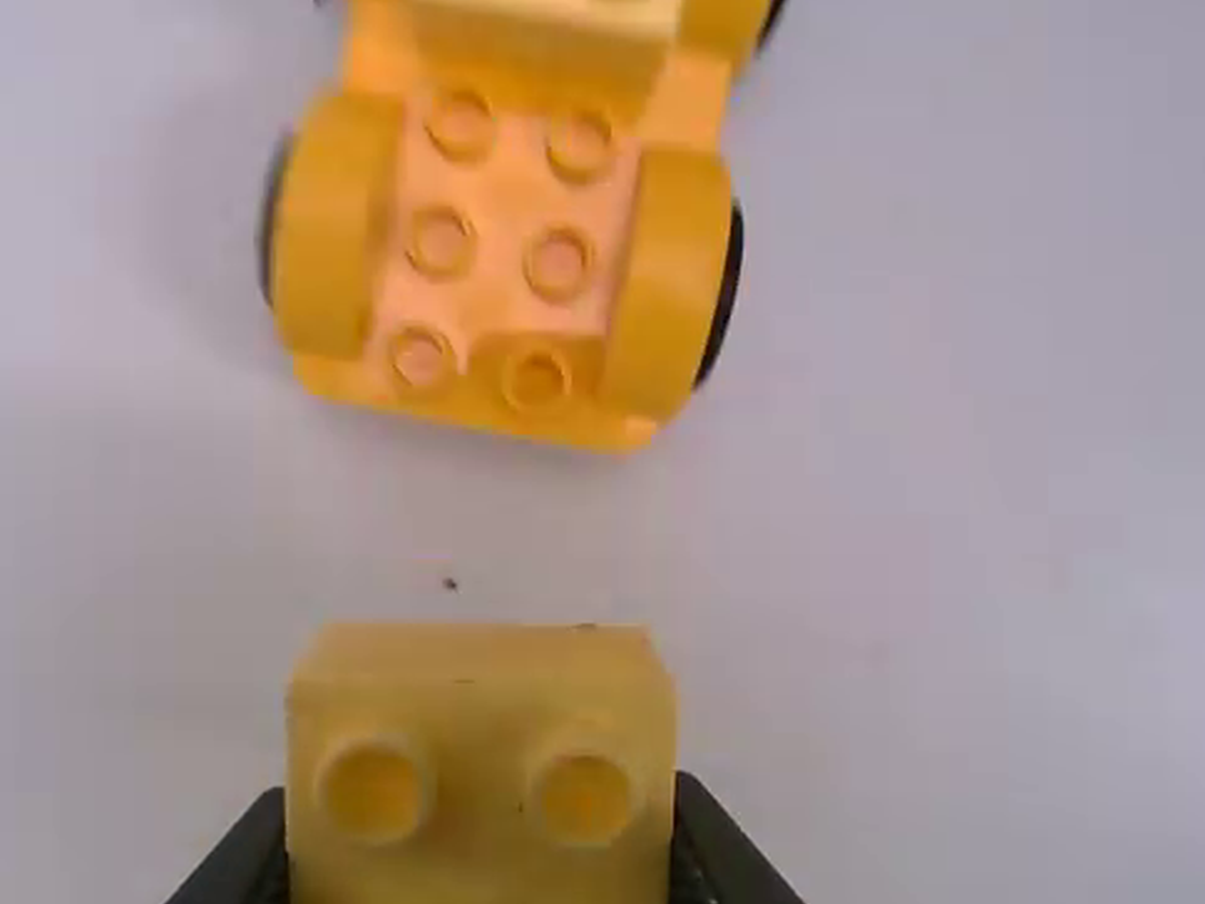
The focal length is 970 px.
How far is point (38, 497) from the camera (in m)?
0.155
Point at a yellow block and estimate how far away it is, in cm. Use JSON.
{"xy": [483, 835], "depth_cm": 7.8}
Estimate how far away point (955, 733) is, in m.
0.153
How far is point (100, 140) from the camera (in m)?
0.151
